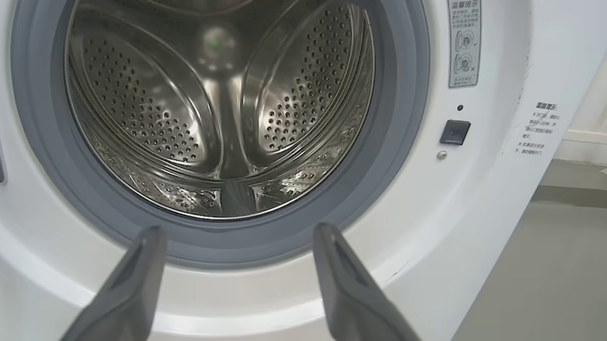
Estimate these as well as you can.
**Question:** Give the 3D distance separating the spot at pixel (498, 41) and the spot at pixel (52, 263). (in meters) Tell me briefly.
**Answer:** Close to 0.451 metres.

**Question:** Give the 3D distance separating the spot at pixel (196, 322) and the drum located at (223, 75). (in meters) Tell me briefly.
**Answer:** Close to 0.427 metres.

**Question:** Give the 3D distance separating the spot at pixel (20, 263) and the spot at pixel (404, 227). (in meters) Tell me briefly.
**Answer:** Close to 0.387 metres.

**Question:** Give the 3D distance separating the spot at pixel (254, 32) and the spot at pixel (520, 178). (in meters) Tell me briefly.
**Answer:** Close to 0.428 metres.

